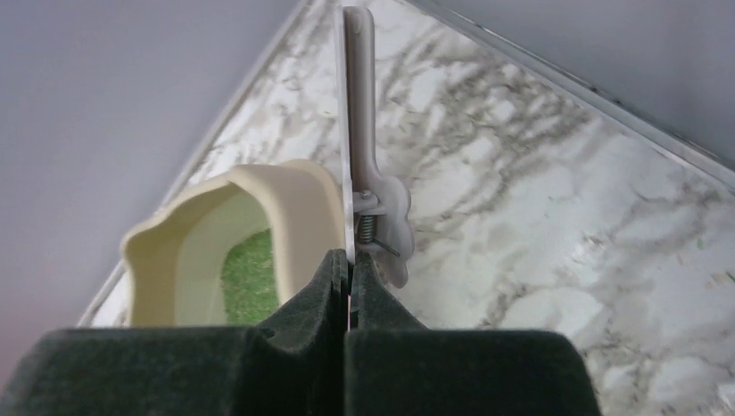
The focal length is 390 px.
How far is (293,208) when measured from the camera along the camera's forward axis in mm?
328

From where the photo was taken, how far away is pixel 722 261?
0.274 metres

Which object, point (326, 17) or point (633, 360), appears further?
point (326, 17)

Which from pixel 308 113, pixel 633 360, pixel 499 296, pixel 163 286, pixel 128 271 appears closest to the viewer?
pixel 633 360

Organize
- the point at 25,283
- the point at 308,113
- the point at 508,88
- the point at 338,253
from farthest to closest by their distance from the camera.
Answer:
the point at 25,283
the point at 308,113
the point at 508,88
the point at 338,253

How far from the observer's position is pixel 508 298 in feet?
1.135

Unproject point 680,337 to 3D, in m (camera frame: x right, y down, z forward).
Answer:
(0.227, 0.094, 0.277)

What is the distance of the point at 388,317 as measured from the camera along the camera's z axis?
8.3 cm

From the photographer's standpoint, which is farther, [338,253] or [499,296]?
[499,296]

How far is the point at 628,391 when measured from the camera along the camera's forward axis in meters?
0.286

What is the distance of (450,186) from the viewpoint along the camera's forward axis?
400 mm

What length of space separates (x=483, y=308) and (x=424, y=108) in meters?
0.226

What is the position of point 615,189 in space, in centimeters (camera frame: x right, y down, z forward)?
(20.6, -1.6, 32.0)

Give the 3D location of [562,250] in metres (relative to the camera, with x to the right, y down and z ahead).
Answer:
(0.168, 0.037, 0.331)

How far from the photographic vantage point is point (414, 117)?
442mm

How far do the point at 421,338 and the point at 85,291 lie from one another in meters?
0.924

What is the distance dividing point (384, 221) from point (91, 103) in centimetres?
58.2

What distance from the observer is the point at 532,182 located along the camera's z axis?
0.357 metres

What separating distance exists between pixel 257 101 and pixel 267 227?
21.5 cm

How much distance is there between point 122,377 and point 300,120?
0.535 meters

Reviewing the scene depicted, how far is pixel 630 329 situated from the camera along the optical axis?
294mm

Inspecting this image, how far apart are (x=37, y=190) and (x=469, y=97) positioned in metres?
0.639
